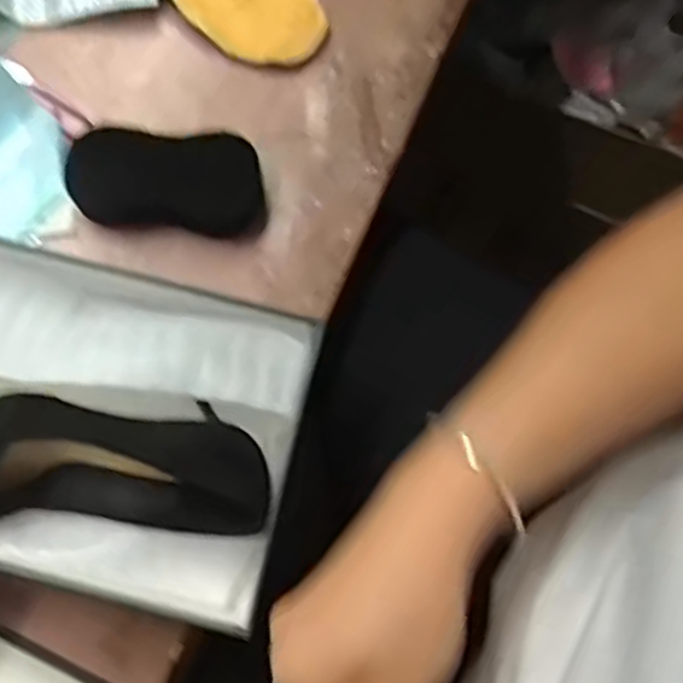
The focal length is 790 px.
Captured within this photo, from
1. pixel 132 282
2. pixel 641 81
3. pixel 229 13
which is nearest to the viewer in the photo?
pixel 132 282

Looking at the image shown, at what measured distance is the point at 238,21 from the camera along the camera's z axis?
0.542 m

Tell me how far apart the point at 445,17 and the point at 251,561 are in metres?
0.398

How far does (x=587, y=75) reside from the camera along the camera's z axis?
107.7 cm

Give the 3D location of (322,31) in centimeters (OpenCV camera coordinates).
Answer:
(-1.5, -21.7, 56.0)

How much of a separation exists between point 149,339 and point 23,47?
24.9 cm

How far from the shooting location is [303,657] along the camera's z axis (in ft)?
1.038

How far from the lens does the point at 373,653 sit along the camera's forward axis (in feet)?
1.012

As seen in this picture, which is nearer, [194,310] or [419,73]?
[194,310]

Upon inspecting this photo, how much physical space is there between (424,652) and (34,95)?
441 millimetres

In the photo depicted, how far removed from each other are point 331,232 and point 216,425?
16.5 centimetres

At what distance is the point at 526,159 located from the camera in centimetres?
103.1

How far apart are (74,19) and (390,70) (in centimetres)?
22.7

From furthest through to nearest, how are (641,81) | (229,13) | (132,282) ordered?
(641,81) → (229,13) → (132,282)

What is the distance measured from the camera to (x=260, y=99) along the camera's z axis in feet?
1.795

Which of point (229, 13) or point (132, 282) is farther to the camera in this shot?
point (229, 13)

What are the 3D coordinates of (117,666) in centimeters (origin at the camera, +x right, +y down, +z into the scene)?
(-14.0, 20.2, 47.9)

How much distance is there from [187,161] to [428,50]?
0.633 feet

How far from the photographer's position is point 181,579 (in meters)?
0.463

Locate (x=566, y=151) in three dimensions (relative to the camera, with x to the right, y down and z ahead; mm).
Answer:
(257, -223, 976)

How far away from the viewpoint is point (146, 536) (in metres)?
0.458

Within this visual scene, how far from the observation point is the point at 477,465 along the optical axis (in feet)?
1.075
